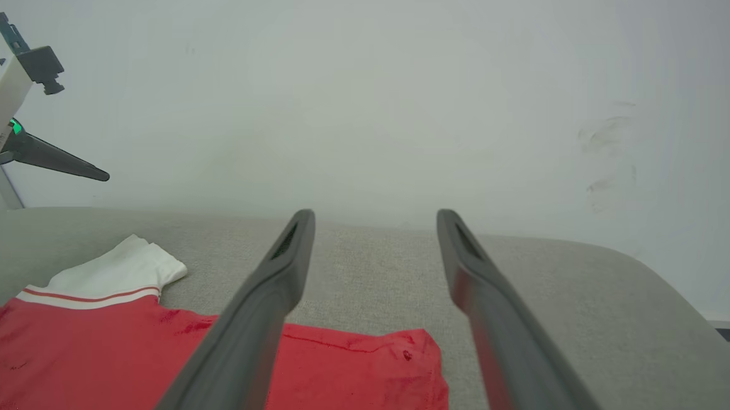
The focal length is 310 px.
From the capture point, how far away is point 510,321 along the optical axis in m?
0.069

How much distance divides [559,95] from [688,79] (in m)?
0.195

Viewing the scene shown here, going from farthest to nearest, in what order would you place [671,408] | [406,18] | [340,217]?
[340,217] → [406,18] → [671,408]

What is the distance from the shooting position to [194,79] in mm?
590

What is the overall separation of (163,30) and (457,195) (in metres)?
0.631

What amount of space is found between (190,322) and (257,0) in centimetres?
50.5

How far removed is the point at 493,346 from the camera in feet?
0.220

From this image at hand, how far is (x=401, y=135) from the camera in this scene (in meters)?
0.566

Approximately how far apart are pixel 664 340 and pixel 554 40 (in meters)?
0.426

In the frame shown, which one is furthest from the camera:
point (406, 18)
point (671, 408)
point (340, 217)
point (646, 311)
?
point (340, 217)

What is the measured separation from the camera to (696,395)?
0.221m

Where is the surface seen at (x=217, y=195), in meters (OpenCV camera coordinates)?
(-0.331, -0.021, 0.696)

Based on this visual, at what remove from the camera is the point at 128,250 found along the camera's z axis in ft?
1.322

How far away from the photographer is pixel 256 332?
68 mm

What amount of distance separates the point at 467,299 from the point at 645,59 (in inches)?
23.61

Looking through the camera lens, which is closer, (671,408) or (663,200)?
(671,408)

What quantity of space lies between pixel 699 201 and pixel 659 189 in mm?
80

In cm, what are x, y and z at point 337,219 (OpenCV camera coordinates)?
(-5.9, 3.1, 66.6)

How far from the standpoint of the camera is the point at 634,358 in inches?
9.93

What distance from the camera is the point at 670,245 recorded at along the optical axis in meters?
0.564

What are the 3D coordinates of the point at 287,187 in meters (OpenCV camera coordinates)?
(-0.163, -0.037, 0.655)

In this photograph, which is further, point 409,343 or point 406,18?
point 406,18
